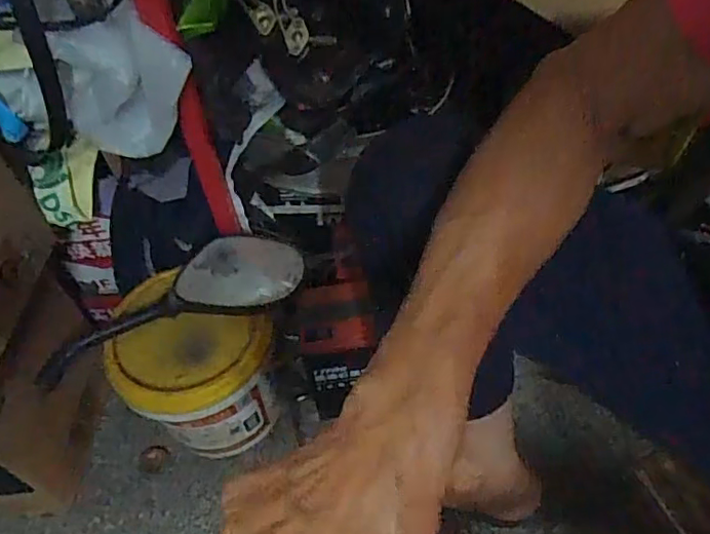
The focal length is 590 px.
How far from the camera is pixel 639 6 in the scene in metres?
0.290

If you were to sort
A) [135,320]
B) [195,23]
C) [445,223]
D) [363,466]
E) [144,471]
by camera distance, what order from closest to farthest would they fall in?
[363,466] < [445,223] < [195,23] < [135,320] < [144,471]

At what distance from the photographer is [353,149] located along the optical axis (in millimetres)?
590

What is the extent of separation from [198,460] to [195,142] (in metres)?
0.370

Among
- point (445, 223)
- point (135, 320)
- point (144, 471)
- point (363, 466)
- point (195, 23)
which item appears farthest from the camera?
point (144, 471)

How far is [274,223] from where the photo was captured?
27.83 inches

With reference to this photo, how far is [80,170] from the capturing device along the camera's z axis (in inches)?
23.26

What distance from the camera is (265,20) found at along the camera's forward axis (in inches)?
21.45

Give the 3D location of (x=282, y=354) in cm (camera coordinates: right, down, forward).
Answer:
(-7.5, 9.1, 61.5)

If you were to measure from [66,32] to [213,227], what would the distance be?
0.250 m

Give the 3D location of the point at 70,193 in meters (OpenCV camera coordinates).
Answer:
(-0.277, -0.071, 0.578)

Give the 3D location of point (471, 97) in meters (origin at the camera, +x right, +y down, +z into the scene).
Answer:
(0.114, -0.167, 0.584)

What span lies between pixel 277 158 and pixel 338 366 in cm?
22.6

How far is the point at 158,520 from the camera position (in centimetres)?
65.9

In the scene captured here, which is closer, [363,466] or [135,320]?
[363,466]

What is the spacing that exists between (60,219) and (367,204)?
32.5cm

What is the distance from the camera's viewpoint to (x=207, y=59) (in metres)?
0.570

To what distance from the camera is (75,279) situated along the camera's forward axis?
0.741m

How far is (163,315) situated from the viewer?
0.616 metres

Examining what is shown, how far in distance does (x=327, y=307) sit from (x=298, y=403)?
0.571ft

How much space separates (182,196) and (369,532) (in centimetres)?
46.1

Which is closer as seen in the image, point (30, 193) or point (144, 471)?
point (30, 193)

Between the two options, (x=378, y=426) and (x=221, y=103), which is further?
(x=221, y=103)
